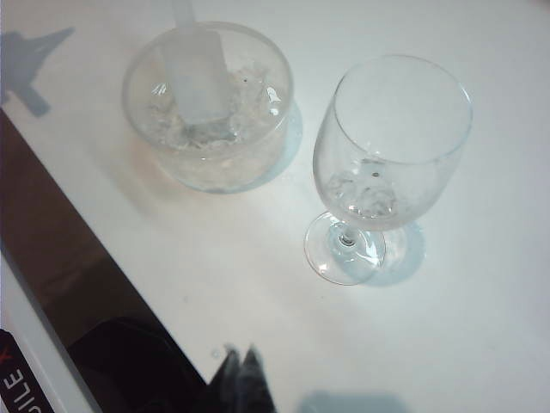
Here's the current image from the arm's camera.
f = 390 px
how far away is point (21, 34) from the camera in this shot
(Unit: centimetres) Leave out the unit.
50.3
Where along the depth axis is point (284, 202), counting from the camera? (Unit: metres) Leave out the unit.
0.391
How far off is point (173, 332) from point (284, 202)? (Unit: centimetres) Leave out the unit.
15.8
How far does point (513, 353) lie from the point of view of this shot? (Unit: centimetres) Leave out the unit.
32.7
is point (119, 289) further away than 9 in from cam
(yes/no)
yes
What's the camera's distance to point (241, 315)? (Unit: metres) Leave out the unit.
0.346
